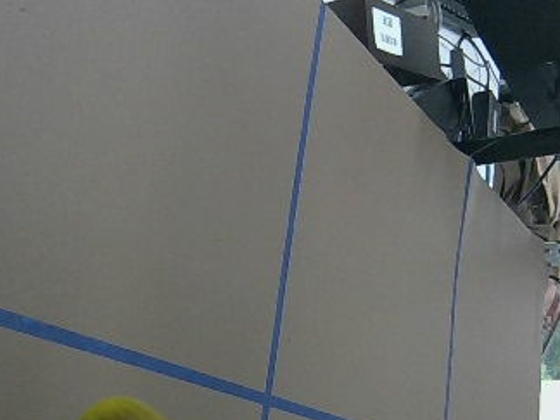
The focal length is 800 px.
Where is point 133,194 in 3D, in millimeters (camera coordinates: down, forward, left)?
(-11, 560, 103)

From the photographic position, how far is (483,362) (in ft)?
3.701

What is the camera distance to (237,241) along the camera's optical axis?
0.659 meters

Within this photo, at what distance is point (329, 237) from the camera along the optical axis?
2.582 feet

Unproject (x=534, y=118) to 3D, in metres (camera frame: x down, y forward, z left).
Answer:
(-0.139, 1.262, -0.390)

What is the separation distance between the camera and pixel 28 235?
1.570ft

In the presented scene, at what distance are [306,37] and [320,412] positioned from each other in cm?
35.7

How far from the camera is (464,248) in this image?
1091 millimetres

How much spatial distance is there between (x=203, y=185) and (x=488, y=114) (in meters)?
0.908

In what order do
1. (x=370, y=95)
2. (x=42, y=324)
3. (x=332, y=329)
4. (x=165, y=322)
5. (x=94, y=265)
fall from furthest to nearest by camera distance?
(x=370, y=95), (x=332, y=329), (x=165, y=322), (x=94, y=265), (x=42, y=324)

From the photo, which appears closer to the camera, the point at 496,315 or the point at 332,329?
the point at 332,329

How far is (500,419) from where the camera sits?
117.6cm

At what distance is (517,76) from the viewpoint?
118.0cm

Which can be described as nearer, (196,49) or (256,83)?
(196,49)

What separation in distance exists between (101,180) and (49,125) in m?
0.054

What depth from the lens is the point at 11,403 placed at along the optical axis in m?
0.458

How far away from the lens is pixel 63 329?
0.496 meters

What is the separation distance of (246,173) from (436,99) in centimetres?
61.7

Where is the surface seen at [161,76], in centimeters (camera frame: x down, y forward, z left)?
(-9.8, 59.5, 8.8)

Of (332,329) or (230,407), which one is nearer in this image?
(230,407)

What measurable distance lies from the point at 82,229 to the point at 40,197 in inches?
1.51

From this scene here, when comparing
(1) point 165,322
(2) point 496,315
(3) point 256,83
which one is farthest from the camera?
(2) point 496,315

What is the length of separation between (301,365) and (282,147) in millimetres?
199
